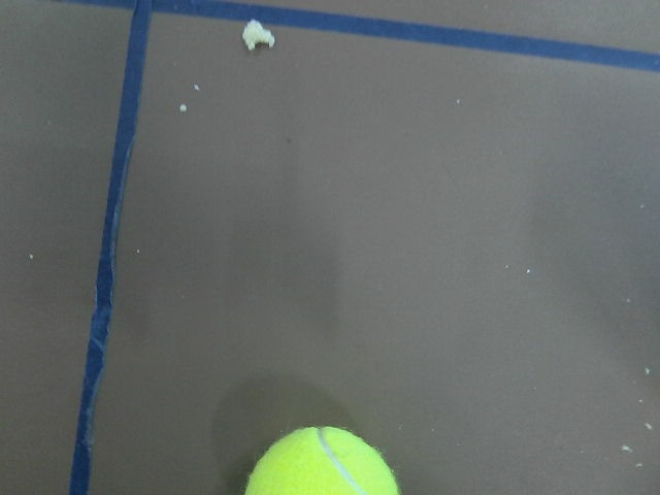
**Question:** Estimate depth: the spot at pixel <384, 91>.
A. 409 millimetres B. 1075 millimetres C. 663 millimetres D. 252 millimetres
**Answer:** D

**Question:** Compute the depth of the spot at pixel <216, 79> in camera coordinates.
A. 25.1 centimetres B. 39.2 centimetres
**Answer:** A

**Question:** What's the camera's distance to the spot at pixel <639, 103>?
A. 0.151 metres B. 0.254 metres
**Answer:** B

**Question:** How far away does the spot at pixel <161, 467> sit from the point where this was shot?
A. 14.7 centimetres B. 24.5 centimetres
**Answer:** B

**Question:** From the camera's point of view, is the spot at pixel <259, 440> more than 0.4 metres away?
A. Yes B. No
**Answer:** B

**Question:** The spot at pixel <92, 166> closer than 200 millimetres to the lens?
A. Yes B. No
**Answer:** B

